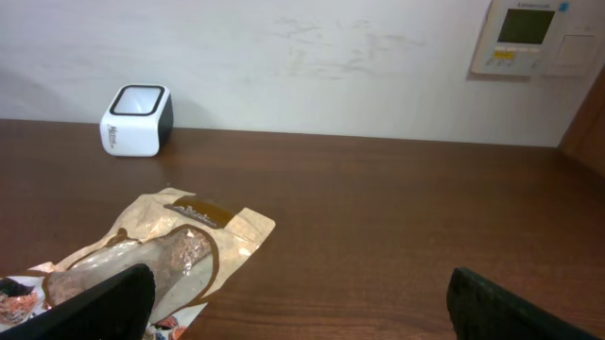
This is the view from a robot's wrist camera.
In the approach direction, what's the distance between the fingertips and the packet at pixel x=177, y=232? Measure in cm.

18.0 cm.

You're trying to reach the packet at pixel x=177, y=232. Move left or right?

Left.

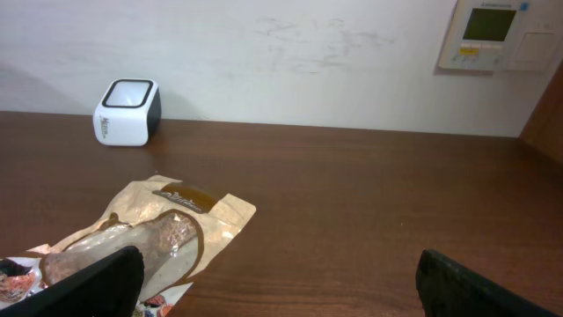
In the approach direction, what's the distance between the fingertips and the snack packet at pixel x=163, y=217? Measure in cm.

18.0 cm.

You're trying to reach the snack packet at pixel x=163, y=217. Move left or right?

Left.

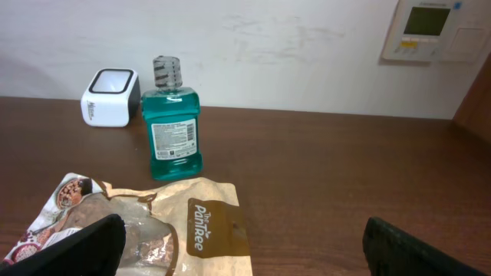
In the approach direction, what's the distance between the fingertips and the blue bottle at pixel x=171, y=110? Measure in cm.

23.3 cm.

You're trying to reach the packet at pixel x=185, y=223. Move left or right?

Left.

